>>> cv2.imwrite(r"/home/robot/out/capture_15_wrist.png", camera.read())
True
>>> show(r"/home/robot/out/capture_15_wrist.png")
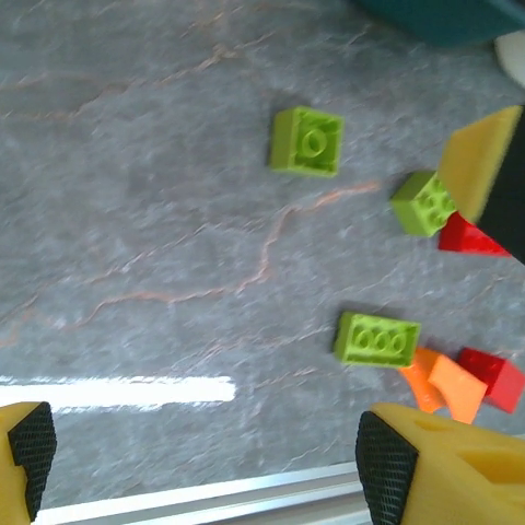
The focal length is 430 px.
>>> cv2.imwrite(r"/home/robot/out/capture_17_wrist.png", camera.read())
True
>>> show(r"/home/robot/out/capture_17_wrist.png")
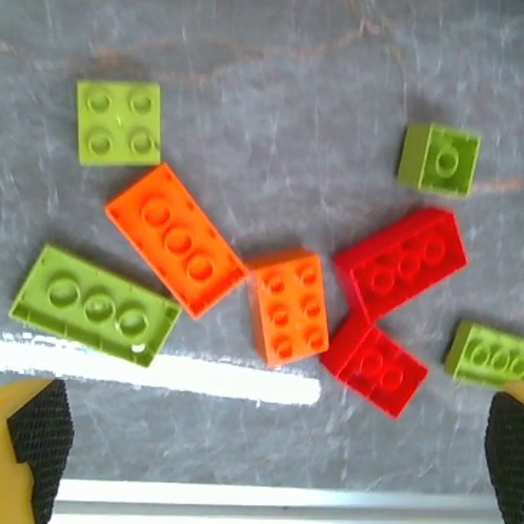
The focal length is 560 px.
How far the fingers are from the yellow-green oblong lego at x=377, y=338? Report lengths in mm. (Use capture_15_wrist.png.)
220 mm.
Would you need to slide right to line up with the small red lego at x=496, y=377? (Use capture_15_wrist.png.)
Yes.
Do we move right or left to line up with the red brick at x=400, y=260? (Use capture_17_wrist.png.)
Right.
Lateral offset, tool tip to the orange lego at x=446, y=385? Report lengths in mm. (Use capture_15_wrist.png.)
Right: 162 mm.
